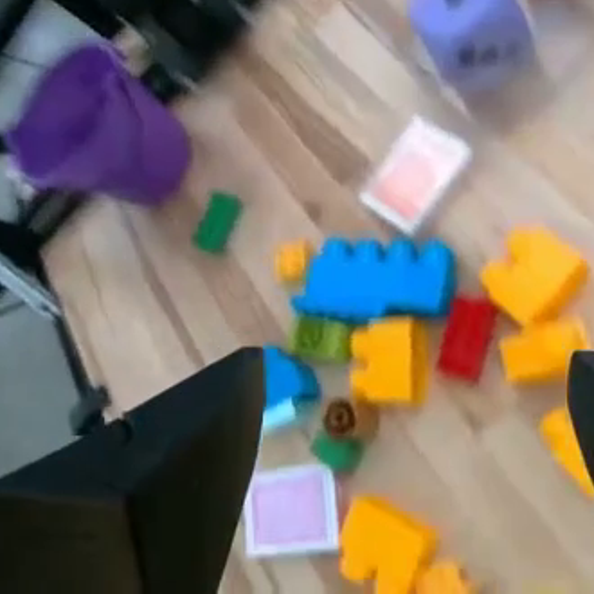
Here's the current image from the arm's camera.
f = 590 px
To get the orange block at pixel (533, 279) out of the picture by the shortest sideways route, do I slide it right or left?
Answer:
right
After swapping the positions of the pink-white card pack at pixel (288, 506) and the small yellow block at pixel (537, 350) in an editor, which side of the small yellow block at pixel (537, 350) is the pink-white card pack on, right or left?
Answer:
right
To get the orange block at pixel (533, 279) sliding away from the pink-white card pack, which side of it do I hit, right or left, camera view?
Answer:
left
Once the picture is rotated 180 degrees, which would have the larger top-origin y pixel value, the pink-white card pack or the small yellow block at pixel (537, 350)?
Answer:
the small yellow block
